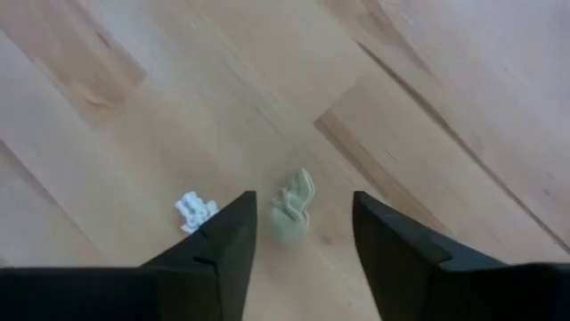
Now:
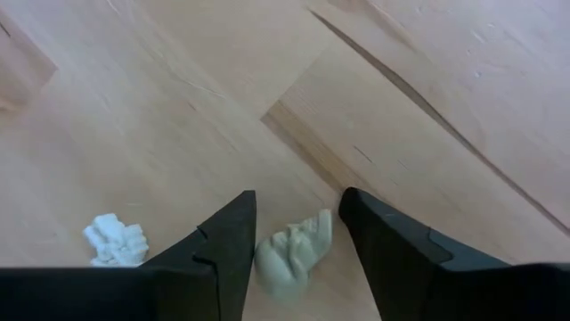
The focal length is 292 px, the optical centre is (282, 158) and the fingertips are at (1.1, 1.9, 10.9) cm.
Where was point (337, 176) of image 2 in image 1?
[369, 169]
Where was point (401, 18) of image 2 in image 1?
[426, 52]
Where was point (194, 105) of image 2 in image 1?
[259, 108]
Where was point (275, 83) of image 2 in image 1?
[325, 96]
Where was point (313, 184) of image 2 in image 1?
[351, 174]
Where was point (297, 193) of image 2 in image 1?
[338, 179]
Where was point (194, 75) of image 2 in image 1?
[261, 85]
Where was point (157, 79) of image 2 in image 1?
[230, 87]
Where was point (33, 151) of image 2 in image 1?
[129, 140]
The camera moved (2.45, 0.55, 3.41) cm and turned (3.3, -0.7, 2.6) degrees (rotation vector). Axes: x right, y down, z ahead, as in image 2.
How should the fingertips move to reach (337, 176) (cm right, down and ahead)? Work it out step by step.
In image 1: (369, 169)
Lens distortion: small
Corrected for the turn = (369, 169) rotated by (-3.3, 0.7, -2.6) degrees = (374, 182)
Shift in x = 374 − 337 = 37 px
Pixels from centre = 374 − 282 = 92 px
Depth = (focal length × move right − pixels from centre × move ahead) ÷ shift = (292 × 2.45 − 92 × 3.41) ÷ 37 = (715.4 − 313.72) ÷ 37 = 401.68 ÷ 37 = 10.9 cm
Right of the camera = (x − centre x) × depth ÷ focal length = (337 − 282) × 10.9 ÷ 292 = 2.1 cm
Down from the camera = (y − centre y) × depth ÷ focal length = (176 − 158) × 10.9 ÷ 292 = 0.7 cm
Offset = (right, down, depth) − fingertips = (2.1, 0.7, 10.9) − (1.1, 1.9, 10.9) = (1.0, -1.2, 0.0) cm
Would closing now pinch that exact spot? maybe
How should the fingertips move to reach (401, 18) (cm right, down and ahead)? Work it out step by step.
In image 1: (426, 52)
Lens distortion: small
Corrected for the turn = (426, 52) rotated by (-3.3, 0.7, -2.6) degrees = (423, 64)
Shift in y = 64 − 18 = 46 px
Pixels from centre = 64 − 158 = -94 px
Depth = (focal length × move down − pixels from centre × move ahead) ÷ shift = (292 × 0.55 − (-94) × 3.41) ÷ 46 = (160.6 − (-320.54)) ÷ 46 = 481.14 ÷ 46 = 10.5 cm
Right of the camera = (x − centre x) × depth ÷ focal length = (401 − 282) × 10.5 ÷ 292 = 4.3 cm
Down from the camera = (y − centre y) × depth ÷ focal length = (18 − 158) × 10.5 ÷ 292 = -5.0 cm
Offset = (right, down, depth) − fingertips = (4.3, -5.0, 10.5) − (1.1, 1.9, 10.9) = (3.2, -6.9, -0.4) cm
Would closing now pinch that exact spot? no
